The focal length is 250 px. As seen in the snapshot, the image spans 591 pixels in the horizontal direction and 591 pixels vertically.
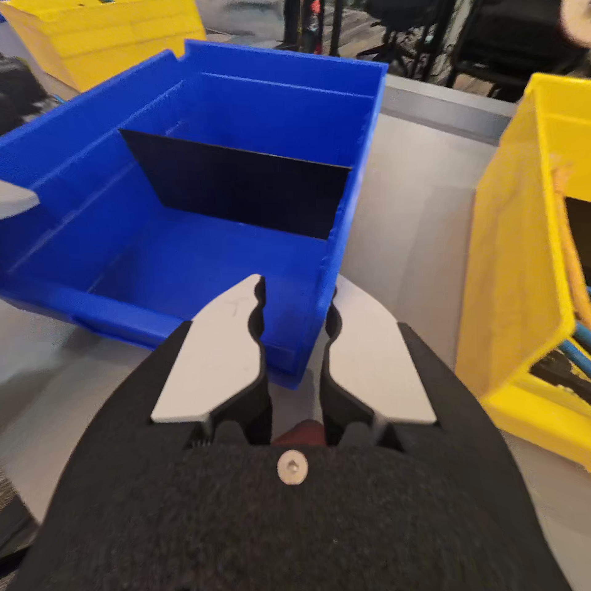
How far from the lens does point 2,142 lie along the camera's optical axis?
0.149m

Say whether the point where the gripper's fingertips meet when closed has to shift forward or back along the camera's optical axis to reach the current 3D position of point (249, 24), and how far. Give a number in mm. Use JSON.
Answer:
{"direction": "forward", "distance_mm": 677}

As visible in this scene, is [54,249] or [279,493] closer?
[279,493]

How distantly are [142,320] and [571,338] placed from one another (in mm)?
233

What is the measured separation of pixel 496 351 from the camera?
0.128m

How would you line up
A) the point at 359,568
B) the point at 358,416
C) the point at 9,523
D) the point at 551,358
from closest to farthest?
the point at 359,568, the point at 358,416, the point at 551,358, the point at 9,523

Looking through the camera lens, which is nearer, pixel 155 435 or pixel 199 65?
pixel 155 435

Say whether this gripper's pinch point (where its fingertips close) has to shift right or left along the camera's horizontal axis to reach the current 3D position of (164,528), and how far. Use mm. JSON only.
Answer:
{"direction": "left", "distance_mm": 21}

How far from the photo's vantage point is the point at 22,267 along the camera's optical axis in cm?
16.4

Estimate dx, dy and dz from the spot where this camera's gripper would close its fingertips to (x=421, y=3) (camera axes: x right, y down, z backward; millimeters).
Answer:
(805, -1853, -1439)

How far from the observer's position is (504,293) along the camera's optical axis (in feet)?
0.457

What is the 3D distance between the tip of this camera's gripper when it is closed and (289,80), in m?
0.242

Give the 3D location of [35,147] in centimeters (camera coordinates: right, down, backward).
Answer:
(-17.0, -9.7, -16.2)

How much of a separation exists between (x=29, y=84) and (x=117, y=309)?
0.529 metres

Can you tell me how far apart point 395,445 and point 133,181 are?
0.279m

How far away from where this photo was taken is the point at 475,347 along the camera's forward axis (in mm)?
156

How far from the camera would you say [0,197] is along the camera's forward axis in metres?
0.137

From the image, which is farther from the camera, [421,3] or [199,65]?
[421,3]

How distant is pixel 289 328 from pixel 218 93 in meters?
0.281

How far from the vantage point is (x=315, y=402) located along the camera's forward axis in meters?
0.167

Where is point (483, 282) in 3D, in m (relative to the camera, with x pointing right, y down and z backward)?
(0.134, -0.009, -0.177)

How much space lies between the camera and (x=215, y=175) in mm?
215

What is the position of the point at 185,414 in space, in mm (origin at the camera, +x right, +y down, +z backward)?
(-28, 30, -62)

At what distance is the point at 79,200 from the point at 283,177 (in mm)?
158

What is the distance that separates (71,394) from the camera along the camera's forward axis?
168mm

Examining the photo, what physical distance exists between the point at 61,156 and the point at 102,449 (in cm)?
21.8

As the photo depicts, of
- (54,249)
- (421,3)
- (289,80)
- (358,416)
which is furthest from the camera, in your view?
(421,3)
